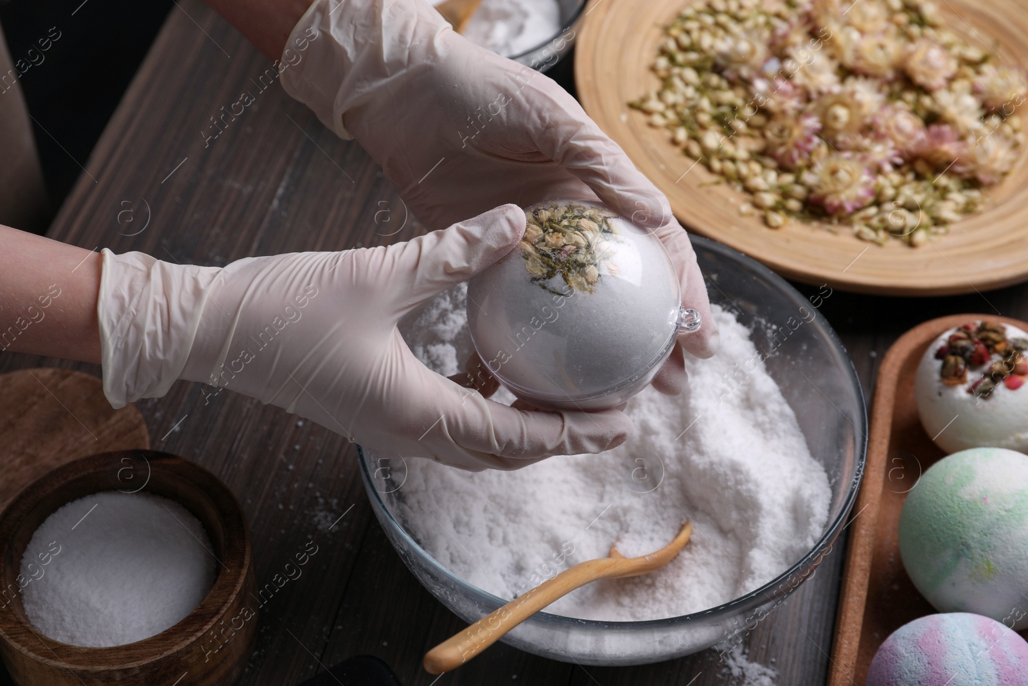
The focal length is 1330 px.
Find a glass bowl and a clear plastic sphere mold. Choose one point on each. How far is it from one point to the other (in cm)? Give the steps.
Glass bowl: pixel (815, 421), depth ≈ 58.0 cm
Clear plastic sphere mold: pixel (577, 308), depth ≈ 46.6 cm
Offset across the image ≈ 11.8 cm
Depth offset = 58.0 − 46.6 = 11.4 cm
Distance = √(offset across the image² + depth offset²) = √(11.8² + 11.4²) = 16.4 cm
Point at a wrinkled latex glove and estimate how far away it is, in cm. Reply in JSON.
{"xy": [332, 344], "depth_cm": 48.9}
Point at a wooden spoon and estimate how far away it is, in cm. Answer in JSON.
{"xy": [544, 598], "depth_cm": 48.5}
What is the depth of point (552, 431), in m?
0.502
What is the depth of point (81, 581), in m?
0.524
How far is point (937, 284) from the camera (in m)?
0.632
